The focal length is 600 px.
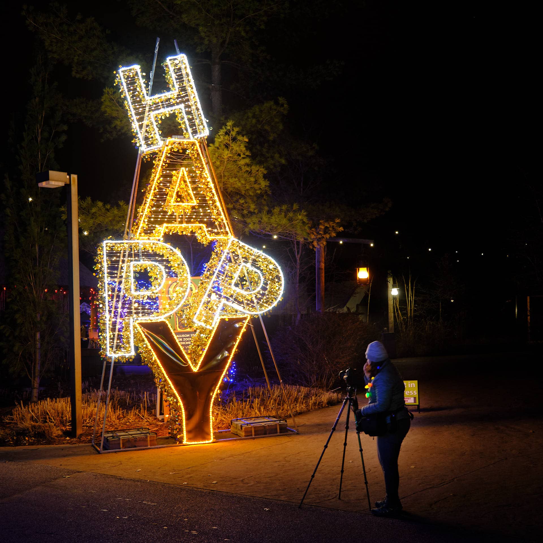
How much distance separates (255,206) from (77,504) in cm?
874

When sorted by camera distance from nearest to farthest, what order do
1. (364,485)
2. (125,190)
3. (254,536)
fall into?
(254,536) → (364,485) → (125,190)

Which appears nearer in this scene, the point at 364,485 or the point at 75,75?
the point at 364,485

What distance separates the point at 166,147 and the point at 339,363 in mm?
6735

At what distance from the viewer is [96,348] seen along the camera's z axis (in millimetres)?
16641

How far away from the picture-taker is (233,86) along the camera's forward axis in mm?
14789

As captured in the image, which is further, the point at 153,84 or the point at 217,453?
the point at 153,84

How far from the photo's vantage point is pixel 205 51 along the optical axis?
48.7 ft

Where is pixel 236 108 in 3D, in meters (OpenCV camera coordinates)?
(-0.87, -4.10, 15.12)

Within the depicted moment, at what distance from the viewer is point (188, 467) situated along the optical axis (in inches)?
293

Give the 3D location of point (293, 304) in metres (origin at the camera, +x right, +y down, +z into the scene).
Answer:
(0.88, 1.32, 23.94)

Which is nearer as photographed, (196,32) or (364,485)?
(364,485)

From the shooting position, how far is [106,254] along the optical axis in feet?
28.9

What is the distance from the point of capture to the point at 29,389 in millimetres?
13383

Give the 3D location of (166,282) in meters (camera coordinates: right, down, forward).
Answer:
(-1.76, 0.19, 10.12)

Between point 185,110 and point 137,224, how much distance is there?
1993 millimetres

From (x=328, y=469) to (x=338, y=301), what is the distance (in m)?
22.3

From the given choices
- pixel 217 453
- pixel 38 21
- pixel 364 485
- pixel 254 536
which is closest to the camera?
pixel 254 536

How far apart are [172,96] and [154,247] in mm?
2480

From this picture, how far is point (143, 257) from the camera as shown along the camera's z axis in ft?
30.0

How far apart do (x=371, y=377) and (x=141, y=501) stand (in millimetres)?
2563

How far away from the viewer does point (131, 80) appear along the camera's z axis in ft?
31.2

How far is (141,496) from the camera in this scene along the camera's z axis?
6121mm
